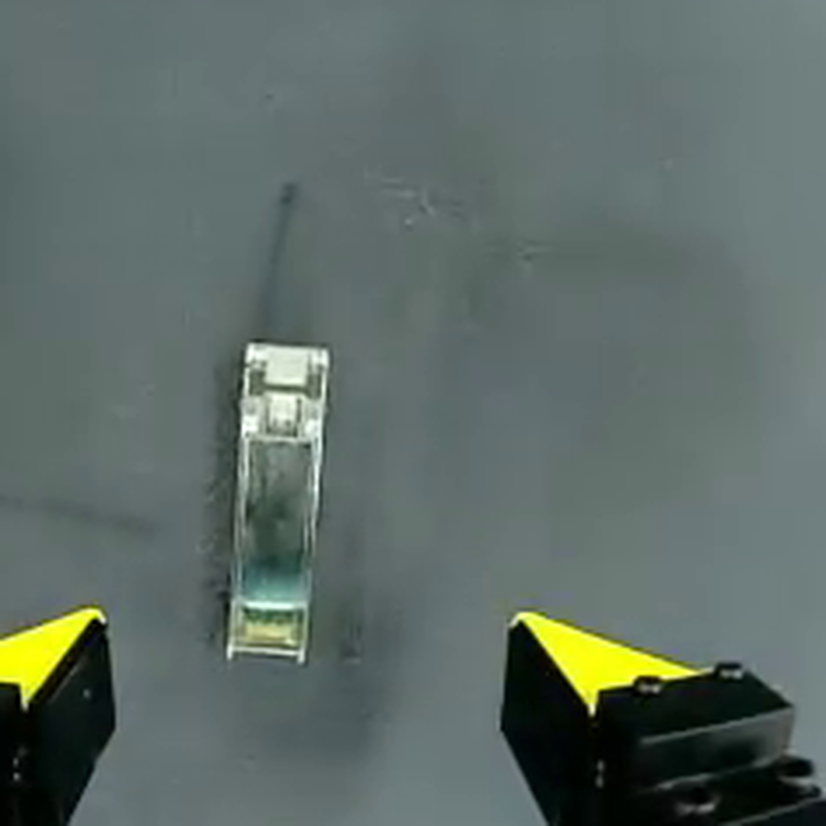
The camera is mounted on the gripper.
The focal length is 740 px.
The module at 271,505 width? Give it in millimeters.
16 millimeters

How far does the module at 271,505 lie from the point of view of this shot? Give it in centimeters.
13.2 centimeters

